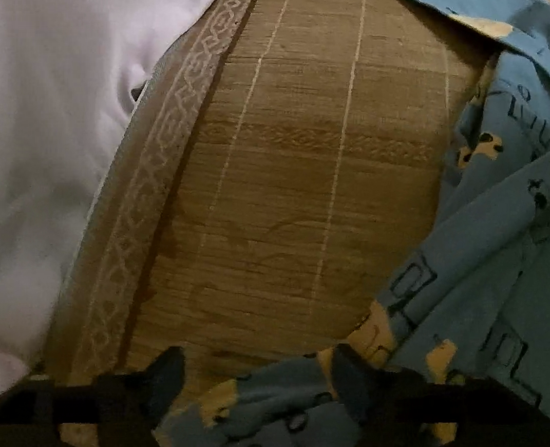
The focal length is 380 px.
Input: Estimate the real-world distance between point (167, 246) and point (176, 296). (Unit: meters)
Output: 0.027 m
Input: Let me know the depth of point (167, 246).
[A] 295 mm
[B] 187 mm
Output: [B]
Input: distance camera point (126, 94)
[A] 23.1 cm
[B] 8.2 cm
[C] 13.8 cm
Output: [A]
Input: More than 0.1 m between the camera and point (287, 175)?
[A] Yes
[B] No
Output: [A]
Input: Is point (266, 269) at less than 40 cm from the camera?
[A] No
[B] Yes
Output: [B]
